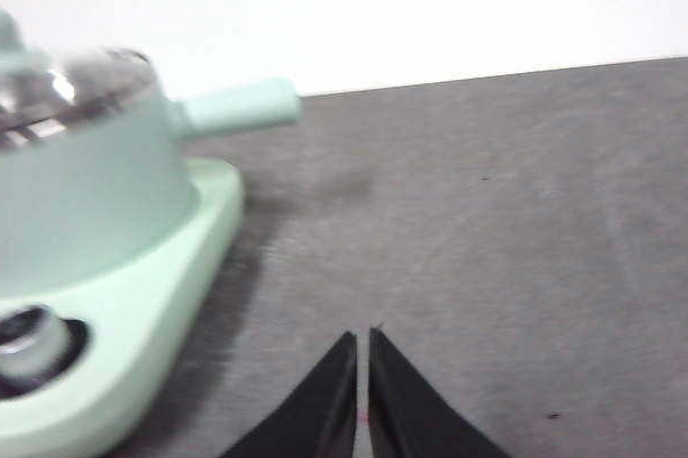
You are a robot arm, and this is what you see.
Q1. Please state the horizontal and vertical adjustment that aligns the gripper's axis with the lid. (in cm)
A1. Jog 17.3 cm to the left and 3.7 cm up.

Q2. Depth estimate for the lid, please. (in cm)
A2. Around 28.1 cm.

